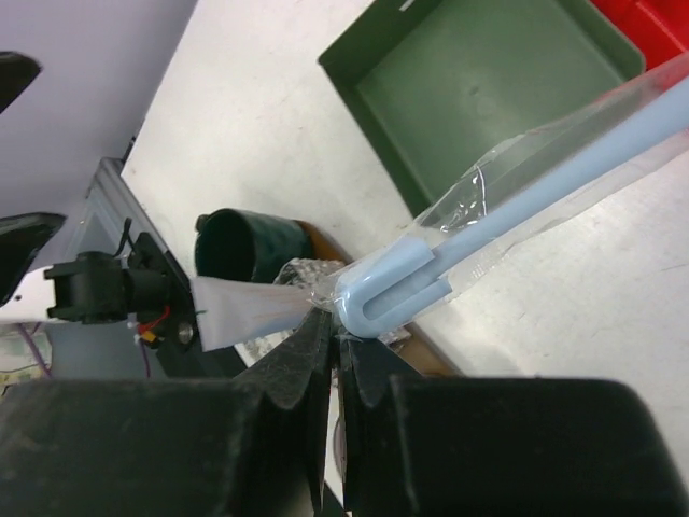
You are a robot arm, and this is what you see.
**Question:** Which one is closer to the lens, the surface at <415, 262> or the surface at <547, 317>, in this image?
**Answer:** the surface at <415, 262>

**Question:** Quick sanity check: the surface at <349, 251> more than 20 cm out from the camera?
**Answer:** yes

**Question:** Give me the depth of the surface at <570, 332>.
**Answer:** 33.1 cm

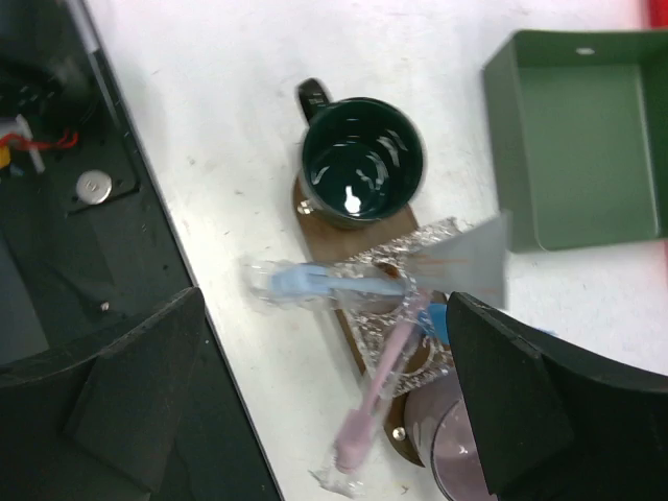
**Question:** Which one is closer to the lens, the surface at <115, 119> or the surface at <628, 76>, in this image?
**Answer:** the surface at <115, 119>

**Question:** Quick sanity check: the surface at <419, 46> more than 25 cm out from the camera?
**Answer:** yes

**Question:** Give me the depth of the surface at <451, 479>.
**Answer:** 31.1 cm

